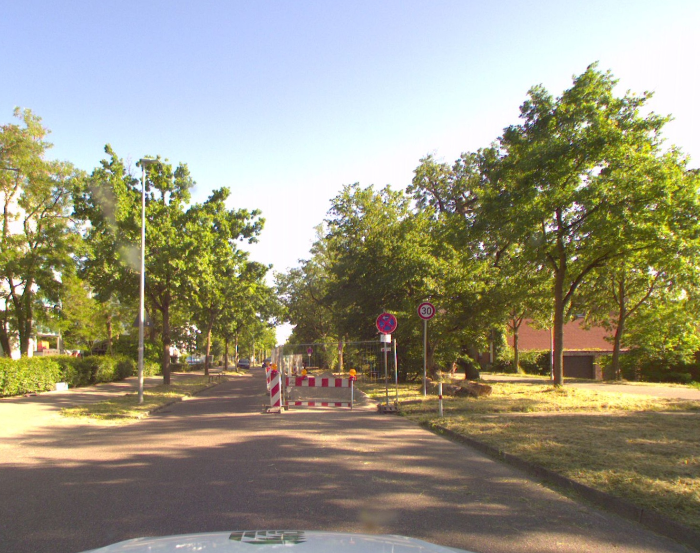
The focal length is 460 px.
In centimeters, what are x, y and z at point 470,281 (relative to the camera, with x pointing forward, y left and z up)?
(2239, -510, -35)

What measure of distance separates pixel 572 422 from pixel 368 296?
13961mm

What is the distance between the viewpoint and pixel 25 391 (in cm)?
1607

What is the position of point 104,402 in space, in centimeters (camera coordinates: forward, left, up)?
(1467, 874, -429)

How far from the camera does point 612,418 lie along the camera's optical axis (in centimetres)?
1095

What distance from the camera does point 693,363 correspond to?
26.0 meters

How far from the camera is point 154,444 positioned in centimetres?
784

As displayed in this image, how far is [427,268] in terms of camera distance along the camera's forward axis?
21.1 metres

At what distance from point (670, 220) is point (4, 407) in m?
22.8

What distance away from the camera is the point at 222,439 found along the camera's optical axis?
8.37 m

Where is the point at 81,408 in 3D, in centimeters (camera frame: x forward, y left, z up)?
(1244, 822, -388)

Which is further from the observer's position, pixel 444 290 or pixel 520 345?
pixel 520 345

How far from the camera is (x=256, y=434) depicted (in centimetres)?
879

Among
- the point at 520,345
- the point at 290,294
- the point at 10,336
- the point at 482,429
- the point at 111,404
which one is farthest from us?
the point at 290,294

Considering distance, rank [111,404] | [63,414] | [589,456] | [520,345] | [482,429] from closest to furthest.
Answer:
[589,456] → [482,429] → [63,414] → [111,404] → [520,345]

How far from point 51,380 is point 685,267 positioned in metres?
24.8

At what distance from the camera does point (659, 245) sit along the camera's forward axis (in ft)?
60.6

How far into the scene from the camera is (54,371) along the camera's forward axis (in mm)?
18365

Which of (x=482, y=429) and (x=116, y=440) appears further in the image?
(x=482, y=429)

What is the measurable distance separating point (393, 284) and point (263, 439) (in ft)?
48.7

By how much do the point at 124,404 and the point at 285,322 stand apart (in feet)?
134

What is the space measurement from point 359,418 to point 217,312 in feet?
87.0
